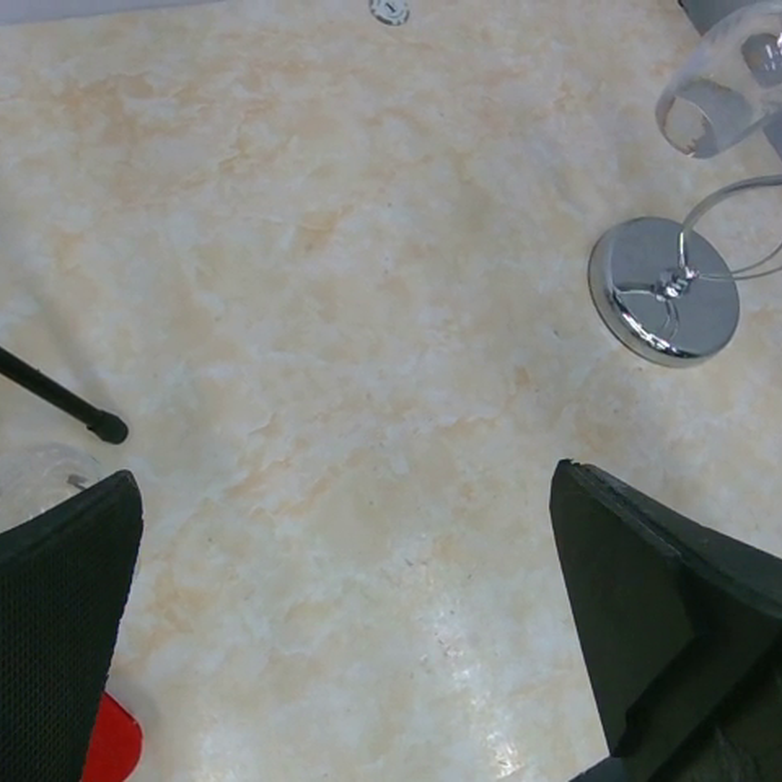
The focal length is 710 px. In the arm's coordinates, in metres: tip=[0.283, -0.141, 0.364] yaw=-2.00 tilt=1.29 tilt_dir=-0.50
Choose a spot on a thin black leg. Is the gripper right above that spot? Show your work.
Thin black leg: at (20, 373)
Where the gripper would land: (231, 629)
Error right in the image ≈ -0.137 m
Error up in the image ≈ 0.128 m
Image right, in the arm's axes = (cos(yaw), sin(yaw)) = (cos(-2.00), sin(-2.00)) = (-0.416, -0.909)
Image up, in the arm's axes = (-sin(yaw), cos(yaw)) = (0.909, -0.416)
Move = error right × image right + error up × image up = -0.137 × (-0.416, -0.909) + 0.128 × (0.909, -0.416) = (0.173, 0.071) m
New position = tip + move = (0.283, -0.141) + (0.173, 0.071) = (0.456, -0.070) m
Length of the move = √(0.173² + 0.071²) = 0.187 m
Lined up (within 0.02 m)? 0.187 ≥ 0.02, so no
